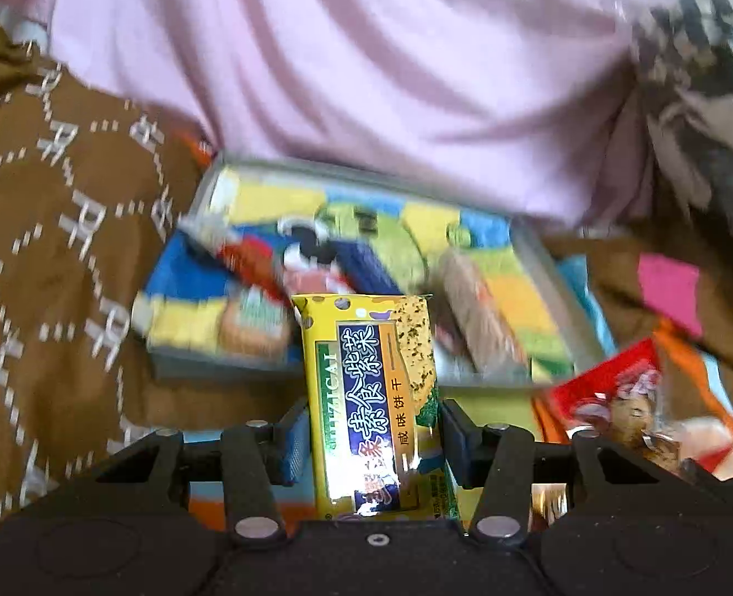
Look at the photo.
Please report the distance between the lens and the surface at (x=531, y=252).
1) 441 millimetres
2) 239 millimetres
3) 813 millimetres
1)
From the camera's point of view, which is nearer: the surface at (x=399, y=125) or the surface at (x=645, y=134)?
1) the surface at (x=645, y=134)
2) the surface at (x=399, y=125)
2)
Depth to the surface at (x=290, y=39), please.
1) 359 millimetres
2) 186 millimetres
1)
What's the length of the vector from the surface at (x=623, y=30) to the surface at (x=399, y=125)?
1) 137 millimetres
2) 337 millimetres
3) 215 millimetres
2)
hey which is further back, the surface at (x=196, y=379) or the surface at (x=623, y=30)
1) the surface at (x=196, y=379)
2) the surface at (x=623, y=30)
2)
